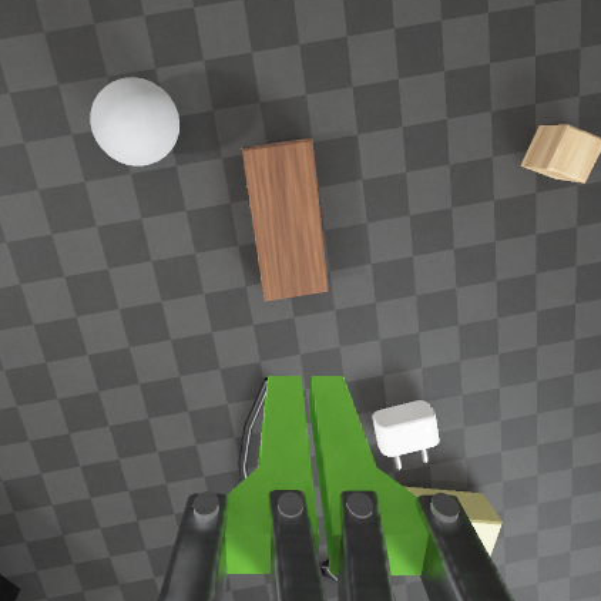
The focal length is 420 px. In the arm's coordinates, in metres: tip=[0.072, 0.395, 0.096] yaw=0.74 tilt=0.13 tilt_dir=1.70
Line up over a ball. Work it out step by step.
Ball: pixel (134, 121)
Going straight down, the gripper lands at: (267, 255)
Offset right in the image ≈ -0.064 m
Offset up in the image ≈ 0.074 m
Image right, in the arm's axes = (cos(yaw), sin(yaw)) = (cos(0.74), sin(0.74)) = (0.738, 0.674)
Image up, in the arm's axes = (-sin(yaw), cos(yaw)) = (-0.674, 0.738)
Move = offset right * image right + offset up * image up = -0.064 * (0.738, 0.674) + 0.074 * (-0.674, 0.738) = (-0.097, 0.011) m
Target = tip + move = (0.072, 0.395) + (-0.097, 0.011) = (-0.025, 0.406) m
Distance to move = sqrt((-0.097)^2 + 0.011^2) = 0.098 m
Lined up before moving (within 0.02 m)? 0.098 >= 0.02, so no
